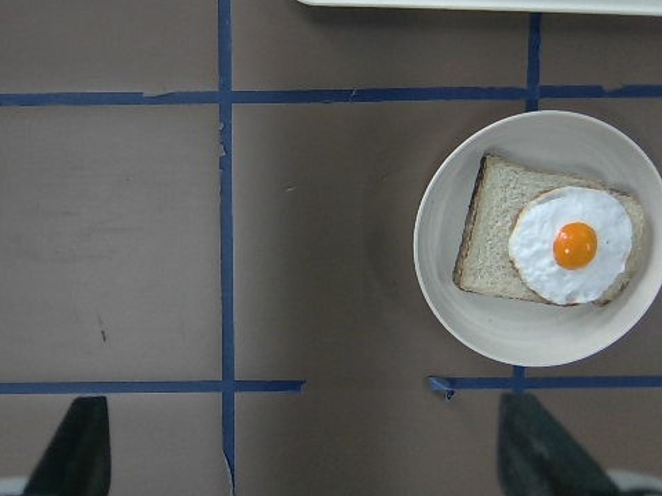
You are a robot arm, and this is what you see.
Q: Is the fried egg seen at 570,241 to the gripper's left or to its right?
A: right
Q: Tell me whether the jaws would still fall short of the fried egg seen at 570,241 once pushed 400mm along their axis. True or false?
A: False.
